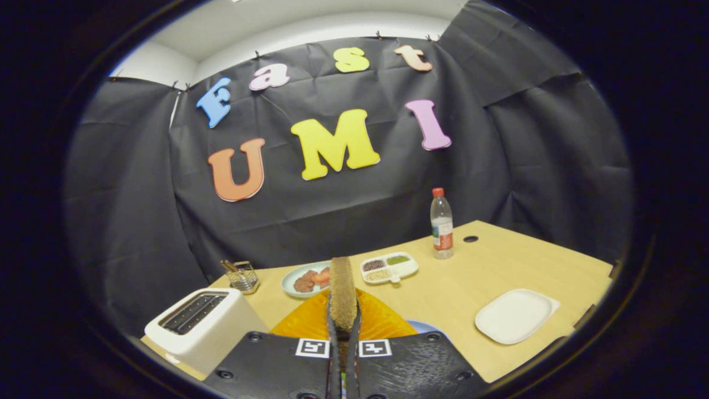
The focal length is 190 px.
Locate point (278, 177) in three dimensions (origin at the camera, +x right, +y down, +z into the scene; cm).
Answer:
(-34.0, -11.4, 80.7)

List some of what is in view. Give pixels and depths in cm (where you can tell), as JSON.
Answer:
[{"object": "toaster", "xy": [200, 324]}, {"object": "orange plate", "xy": [381, 321], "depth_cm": 8.5}, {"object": "table", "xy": [459, 283], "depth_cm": 34.8}]

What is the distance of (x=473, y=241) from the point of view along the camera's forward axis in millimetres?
530

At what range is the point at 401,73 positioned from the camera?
2.653 ft

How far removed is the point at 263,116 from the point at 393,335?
1022mm

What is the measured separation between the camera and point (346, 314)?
9.1 cm

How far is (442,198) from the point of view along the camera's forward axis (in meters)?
0.494

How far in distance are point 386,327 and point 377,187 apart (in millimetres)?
772

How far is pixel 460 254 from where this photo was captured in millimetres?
482

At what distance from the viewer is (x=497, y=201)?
0.833 m

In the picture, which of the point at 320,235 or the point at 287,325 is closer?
the point at 287,325

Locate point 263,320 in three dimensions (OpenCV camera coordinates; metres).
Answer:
(-0.219, 0.336, 0.334)

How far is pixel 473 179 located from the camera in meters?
0.851

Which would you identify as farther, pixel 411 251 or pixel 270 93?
pixel 270 93

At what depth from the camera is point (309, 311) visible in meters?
0.097

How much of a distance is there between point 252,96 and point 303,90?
0.288 metres

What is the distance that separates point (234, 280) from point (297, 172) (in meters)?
0.569

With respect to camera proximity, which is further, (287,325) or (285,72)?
(285,72)
